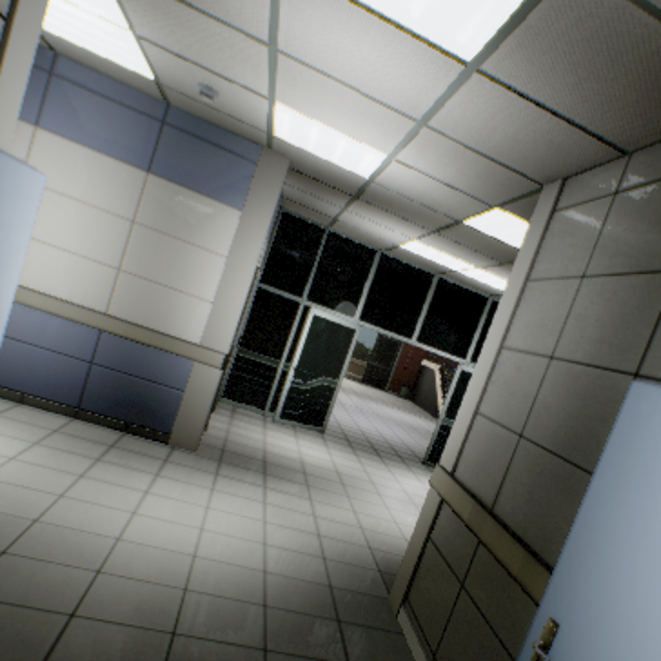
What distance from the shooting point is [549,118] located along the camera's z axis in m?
3.24

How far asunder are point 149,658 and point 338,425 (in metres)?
8.74

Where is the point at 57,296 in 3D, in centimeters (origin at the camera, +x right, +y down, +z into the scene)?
(-264, -25, 644)

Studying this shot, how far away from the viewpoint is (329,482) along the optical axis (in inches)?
279

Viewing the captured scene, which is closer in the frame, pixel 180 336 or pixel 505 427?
pixel 505 427

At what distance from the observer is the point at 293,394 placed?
383 inches

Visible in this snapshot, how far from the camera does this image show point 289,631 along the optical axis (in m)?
3.39

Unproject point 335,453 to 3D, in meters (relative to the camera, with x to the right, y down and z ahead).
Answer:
(0.10, 1.93, 8.87)

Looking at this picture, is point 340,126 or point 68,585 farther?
point 340,126

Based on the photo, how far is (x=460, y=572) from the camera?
3.31 meters

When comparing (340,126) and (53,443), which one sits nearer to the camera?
(340,126)

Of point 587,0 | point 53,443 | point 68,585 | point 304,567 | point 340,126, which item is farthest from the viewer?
point 53,443

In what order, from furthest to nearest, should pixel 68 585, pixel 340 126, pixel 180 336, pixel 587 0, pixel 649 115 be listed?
pixel 180 336, pixel 340 126, pixel 68 585, pixel 649 115, pixel 587 0

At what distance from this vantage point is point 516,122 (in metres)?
3.45

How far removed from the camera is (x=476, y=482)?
3.56 metres

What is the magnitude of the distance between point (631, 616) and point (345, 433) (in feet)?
30.7

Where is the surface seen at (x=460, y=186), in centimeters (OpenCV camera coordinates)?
(112, -117, 502)

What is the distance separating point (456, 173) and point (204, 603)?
11.9 ft

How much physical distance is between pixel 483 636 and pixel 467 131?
10.1 feet

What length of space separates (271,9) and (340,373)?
7.03 meters

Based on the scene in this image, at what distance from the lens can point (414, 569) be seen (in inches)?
156

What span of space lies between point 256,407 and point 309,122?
585cm

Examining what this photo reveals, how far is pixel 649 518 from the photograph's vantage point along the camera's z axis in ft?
5.74
